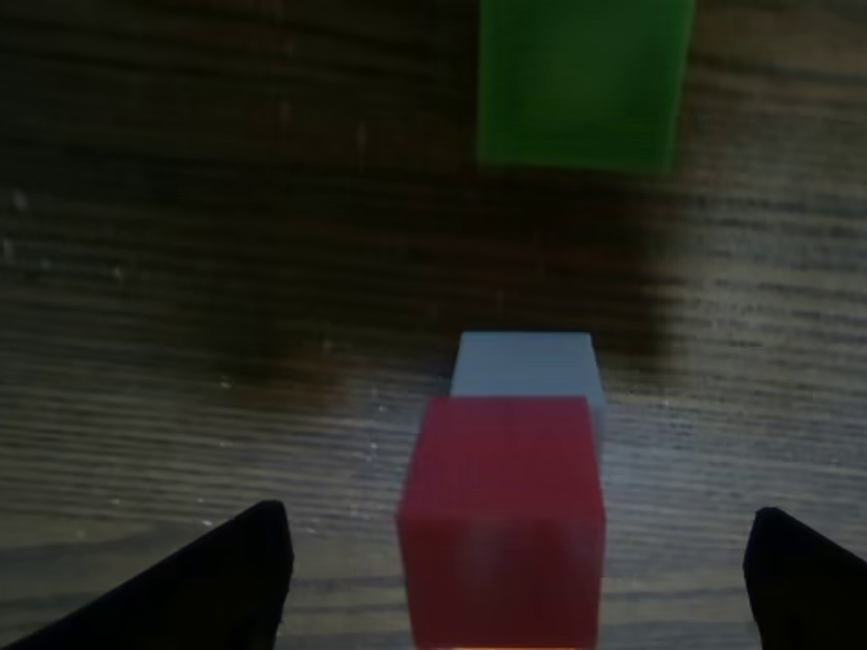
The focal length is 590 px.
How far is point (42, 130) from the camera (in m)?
0.103
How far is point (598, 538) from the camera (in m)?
0.072
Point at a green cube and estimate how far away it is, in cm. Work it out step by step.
Location: (582, 82)
Opposite edges: (480, 83), (682, 87)
Size in the image = √((682 − 480)² + (87 − 83)²) = 202 px
Real size ≈ 2.5 cm
Depth = focal length × real size / size in the image = 590 × 2.5 / 202 = 7.3 cm
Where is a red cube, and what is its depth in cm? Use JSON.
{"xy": [501, 515], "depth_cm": 7.2}
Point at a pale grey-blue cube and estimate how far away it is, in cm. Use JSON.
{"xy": [524, 367], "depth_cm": 10.6}
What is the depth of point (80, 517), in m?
0.141
